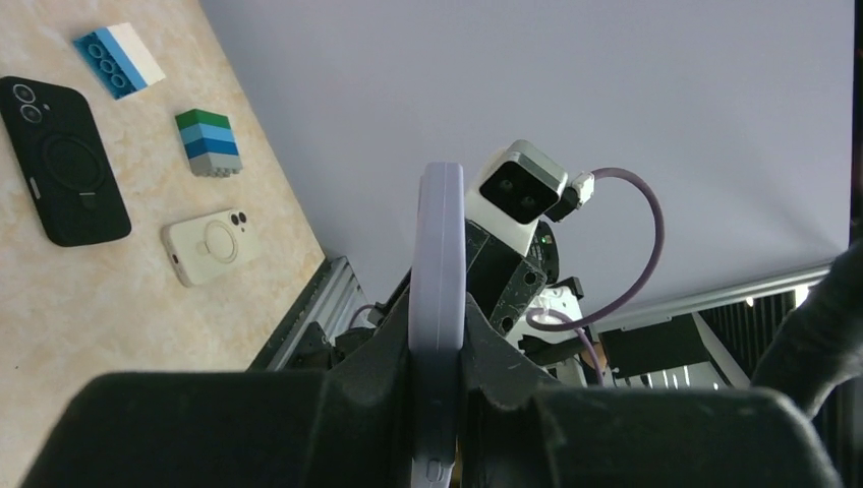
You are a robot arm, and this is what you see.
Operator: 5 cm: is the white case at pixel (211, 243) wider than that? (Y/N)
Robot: Y.
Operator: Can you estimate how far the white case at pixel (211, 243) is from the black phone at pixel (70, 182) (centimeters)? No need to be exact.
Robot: The distance is about 17 cm.
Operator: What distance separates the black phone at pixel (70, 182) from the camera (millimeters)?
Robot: Somewhere near 394 mm.
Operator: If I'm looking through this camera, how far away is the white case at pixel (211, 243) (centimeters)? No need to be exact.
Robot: Somewhere near 55 cm.
